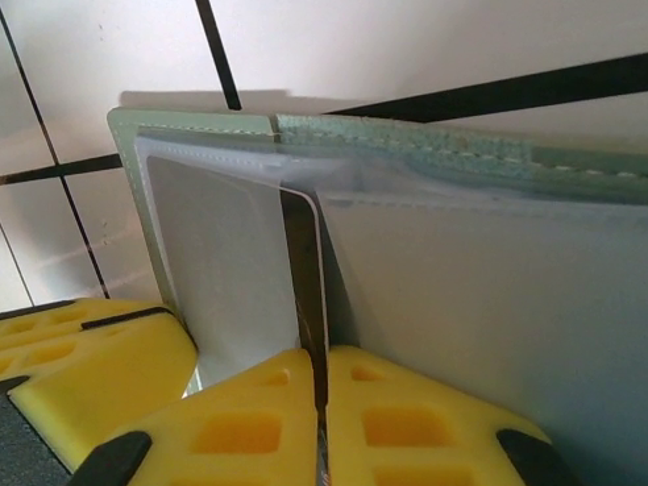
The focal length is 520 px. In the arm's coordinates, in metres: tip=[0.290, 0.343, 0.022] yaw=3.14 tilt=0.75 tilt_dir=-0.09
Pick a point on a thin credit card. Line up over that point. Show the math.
Thin credit card: pixel (308, 260)
Spot straight below the gripper: (349, 354)
Gap right in the image: about -0.006 m
Gap up in the image: about 0.020 m
Image right, in the arm's axes = (cos(yaw), sin(yaw)) = (cos(3.14), sin(3.14)) = (-1.000, 0.002)
Image up, in the arm's axes = (-sin(yaw), cos(yaw)) = (-0.002, -1.000)
Move = gap right * image right + gap up * image up = -0.006 * (-1.000, 0.002) + 0.020 * (-0.002, -1.000) = (0.006, -0.020) m
Target = tip + move = (0.290, 0.343) + (0.006, -0.020) = (0.296, 0.323) m
Length of the move = sqrt(0.006^2 + (-0.020)^2) = 0.021 m
Lined up before the move (within 0.02 m)? 0.021 >= 0.02, so no
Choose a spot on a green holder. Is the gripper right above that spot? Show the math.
Green holder: pixel (482, 160)
Spot straight below the gripper: (349, 354)
Gap right in the image: about 0.022 m
Gap up in the image: about 0.045 m
Image right, in the arm's axes = (cos(yaw), sin(yaw)) = (cos(3.14), sin(3.14)) = (-1.000, 0.002)
Image up, in the arm's axes = (-sin(yaw), cos(yaw)) = (-0.002, -1.000)
Move = gap right * image right + gap up * image up = 0.022 * (-1.000, 0.002) + 0.045 * (-0.002, -1.000) = (-0.022, -0.045) m
Target = tip + move = (0.290, 0.343) + (-0.022, -0.045) = (0.268, 0.298) m
Length of the move = sqrt((-0.022)^2 + (-0.045)^2) = 0.050 m
Lined up (within 0.02 m)? 0.050 >= 0.02, so no
